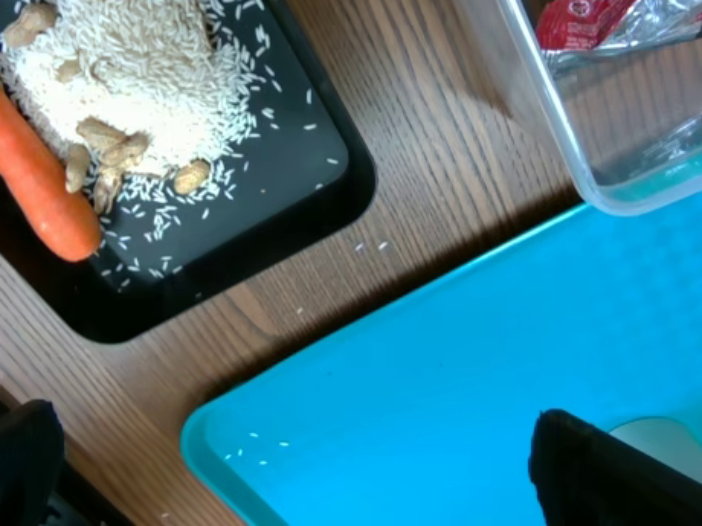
how far to strafe and how far to raise or lower to aim at the carrot at (6, 130)
Report lengths in mm.
Answer: left: 143, up: 20
What is the lateral distance, with direction, from the gripper tips to the black tray at (266, 206)? Report lengths in mm.
Answer: left: 17
How far forward along the gripper's axis does the carrot at (6, 130) sit relative to the gripper's fingertips? Report lengths in mm. Number only.
Answer: 174
